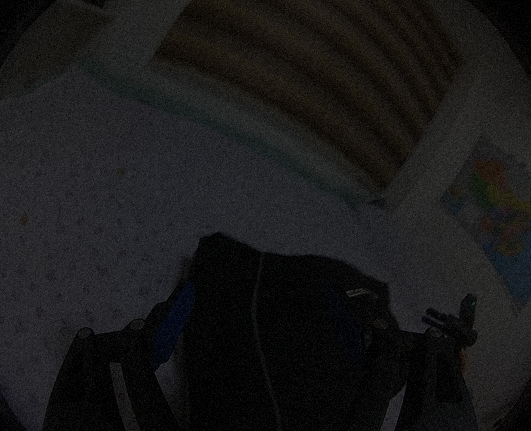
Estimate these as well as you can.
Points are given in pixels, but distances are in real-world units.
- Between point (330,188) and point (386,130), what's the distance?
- Estimated: 18.2 inches.
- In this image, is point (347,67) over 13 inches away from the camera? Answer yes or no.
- yes
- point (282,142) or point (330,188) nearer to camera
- Point (282,142) is closer to the camera.
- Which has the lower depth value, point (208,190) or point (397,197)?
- Point (208,190) is closest.
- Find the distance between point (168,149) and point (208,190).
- Somewhere around 6.9 inches.
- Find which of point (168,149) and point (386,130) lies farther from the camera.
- Looks like point (386,130).
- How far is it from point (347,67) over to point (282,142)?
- Approximately 19.0 inches.
